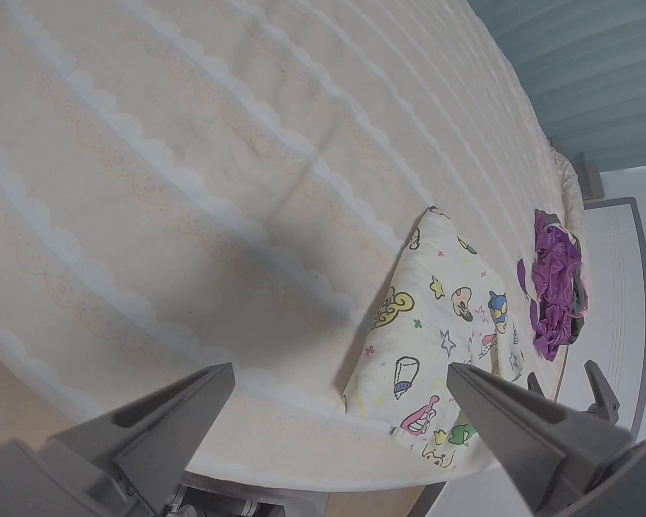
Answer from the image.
How far does the camera sit from point x=477, y=261?
a: 0.217 metres
b: 0.104 metres
Answer: a: 0.217 metres
In the actual world, point x=477, y=261 is how far from point x=452, y=416?
a: 0.259 metres
b: 0.167 metres
c: 0.108 metres
d: 0.069 metres
Answer: b: 0.167 metres
Compute the norm of the vector from point x=402, y=422 to point x=385, y=288.
a: 0.552 metres
b: 0.257 metres
c: 0.120 metres
Answer: c: 0.120 metres
Next: point x=476, y=419 or point x=402, y=422, which is closer to the camera?
a: point x=476, y=419
b: point x=402, y=422
Answer: a: point x=476, y=419
What distance separates point x=504, y=351 from point x=421, y=273?
a: 0.422 metres
b: 0.061 metres
c: 0.221 metres
d: 0.116 metres
Answer: c: 0.221 metres
How far is point x=504, y=351 from me, looking through this camera?
a: 0.517 metres
b: 0.131 metres
c: 0.066 metres
d: 0.260 metres
Answer: d: 0.260 metres
camera to point x=452, y=416 distance pls
a: 0.195 metres
b: 0.428 metres
Answer: a: 0.195 metres
What's the z-distance of point x=385, y=288 from the camera?
a: 0.043 metres
b: 0.202 metres
c: 0.094 metres
Answer: b: 0.202 metres
